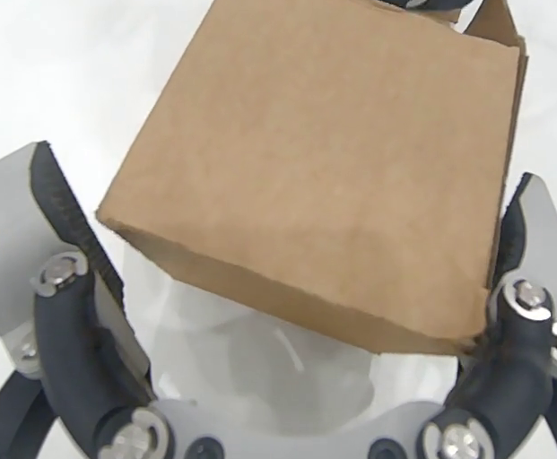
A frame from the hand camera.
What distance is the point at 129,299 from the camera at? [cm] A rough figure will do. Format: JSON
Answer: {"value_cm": 16}
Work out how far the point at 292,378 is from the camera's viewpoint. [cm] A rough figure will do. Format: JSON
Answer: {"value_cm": 16}
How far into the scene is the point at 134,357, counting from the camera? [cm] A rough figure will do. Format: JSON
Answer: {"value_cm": 9}
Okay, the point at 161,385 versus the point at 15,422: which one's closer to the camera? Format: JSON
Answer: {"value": "point at 15,422"}
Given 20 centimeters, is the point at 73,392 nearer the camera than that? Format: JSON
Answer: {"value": true}
